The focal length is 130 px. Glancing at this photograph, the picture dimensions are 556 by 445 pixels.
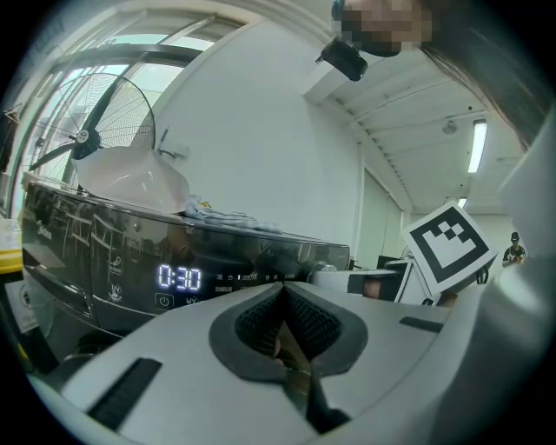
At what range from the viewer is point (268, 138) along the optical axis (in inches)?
37.73

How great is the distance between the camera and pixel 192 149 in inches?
27.10

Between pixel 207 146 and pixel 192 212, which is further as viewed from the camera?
pixel 207 146

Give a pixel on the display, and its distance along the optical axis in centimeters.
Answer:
(178, 279), 9.6 centimeters

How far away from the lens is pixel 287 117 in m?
1.036

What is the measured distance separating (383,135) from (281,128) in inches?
76.93

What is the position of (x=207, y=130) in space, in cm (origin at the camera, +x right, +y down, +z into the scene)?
(-49.1, -61.4, 72.1)

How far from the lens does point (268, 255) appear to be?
0.145 meters

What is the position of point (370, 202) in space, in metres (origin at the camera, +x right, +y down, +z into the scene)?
(1.780, -0.373, 2.261)

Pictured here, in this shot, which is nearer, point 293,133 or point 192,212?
point 192,212

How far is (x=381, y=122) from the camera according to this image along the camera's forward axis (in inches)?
55.82

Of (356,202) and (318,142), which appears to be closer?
(318,142)

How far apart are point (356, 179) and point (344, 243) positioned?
3.084 ft

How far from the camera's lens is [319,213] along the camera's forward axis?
1279mm

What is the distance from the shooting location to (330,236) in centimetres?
139.7

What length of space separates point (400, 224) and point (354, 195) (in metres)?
4.514

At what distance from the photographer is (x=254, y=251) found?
137 millimetres

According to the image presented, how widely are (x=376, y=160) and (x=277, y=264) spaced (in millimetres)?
2959
